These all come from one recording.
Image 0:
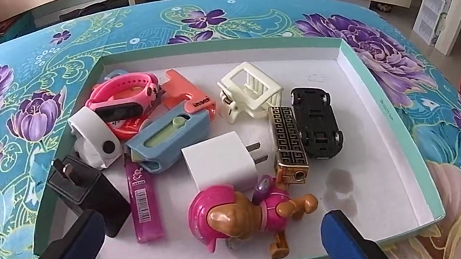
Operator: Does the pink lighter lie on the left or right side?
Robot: left
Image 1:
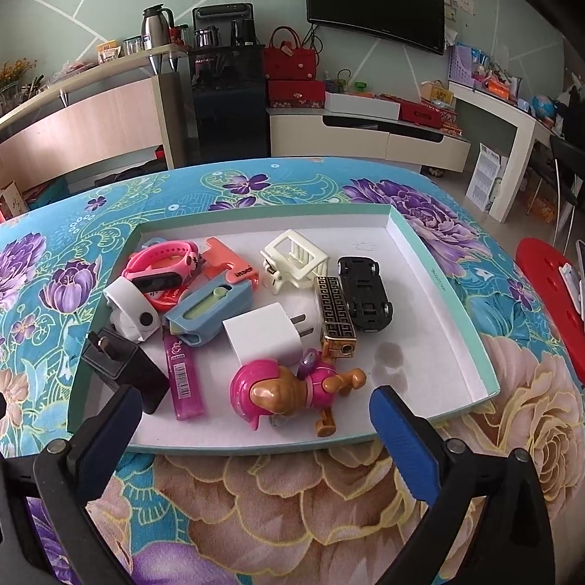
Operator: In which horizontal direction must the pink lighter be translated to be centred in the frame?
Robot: right
